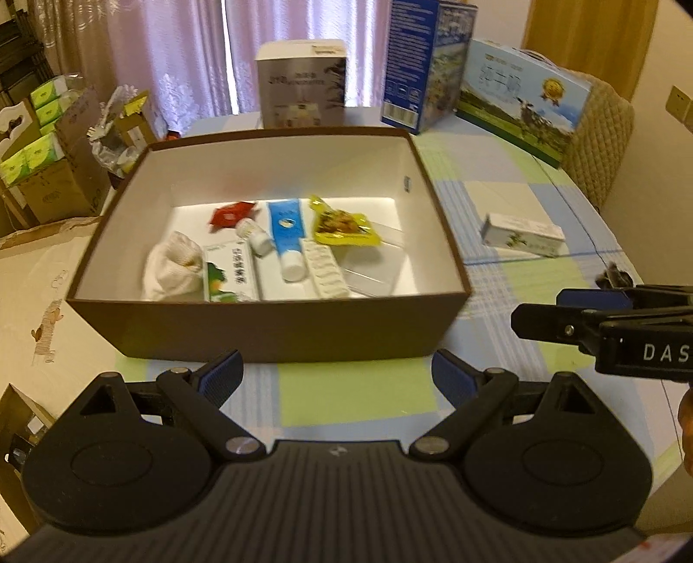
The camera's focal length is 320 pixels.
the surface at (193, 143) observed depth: 0.357 meters
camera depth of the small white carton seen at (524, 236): 0.386 meters
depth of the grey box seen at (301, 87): 0.418 meters
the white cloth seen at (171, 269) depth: 0.306 meters
